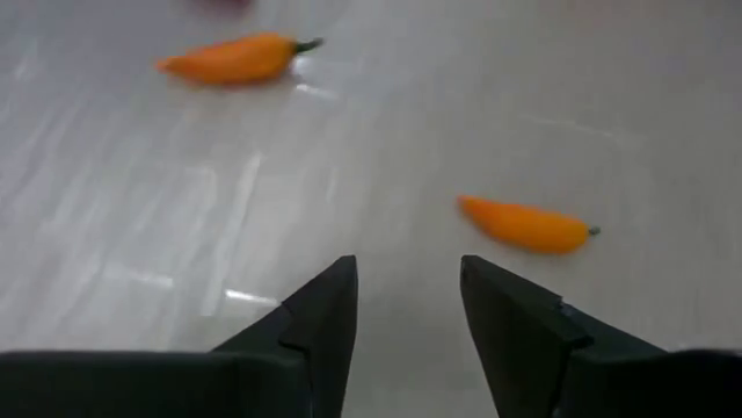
to reach the orange pepper located at (531, 228) do the jaws go right?
Answer: yes
Robot self-check: advance 0.03 m in gripper direction; still short of the orange pepper located at (531, 228)?
Answer: yes
